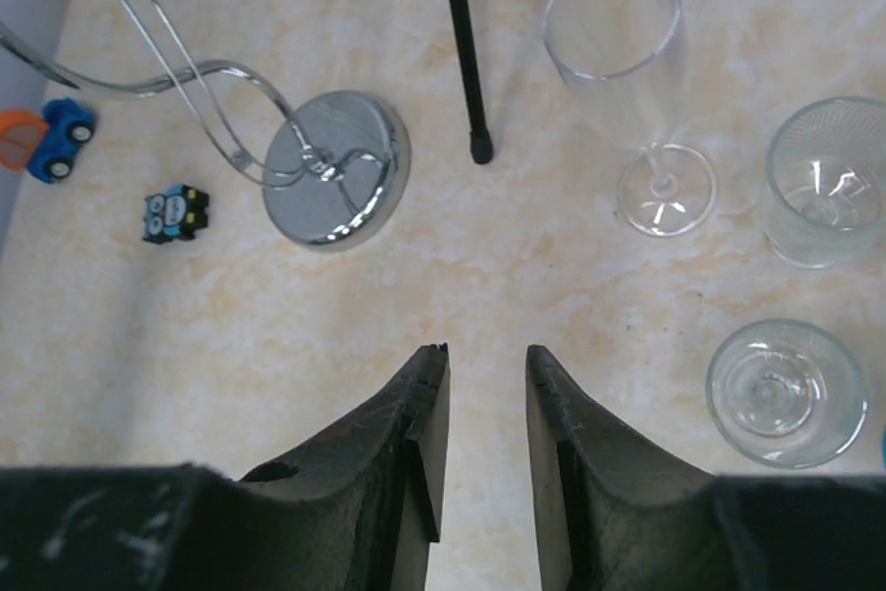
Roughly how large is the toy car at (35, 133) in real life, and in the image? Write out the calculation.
Real span ≈ 9.1 cm
Edge pixels: (14, 170), (56, 100)
Apparent span = √((56 - 14)² + (170 - 100)²) = 82 px
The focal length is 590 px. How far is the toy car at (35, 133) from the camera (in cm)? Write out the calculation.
Depth = focal length × real span / apparent span = 590 × 9.1 / 82 = 65.5 cm
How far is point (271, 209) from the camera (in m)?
0.519
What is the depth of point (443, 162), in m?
0.488
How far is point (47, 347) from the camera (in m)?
0.625
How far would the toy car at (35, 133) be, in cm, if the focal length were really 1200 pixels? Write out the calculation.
Depth = focal length × real span / apparent span = 1200 × 9.1 / 82 = 133.2 cm
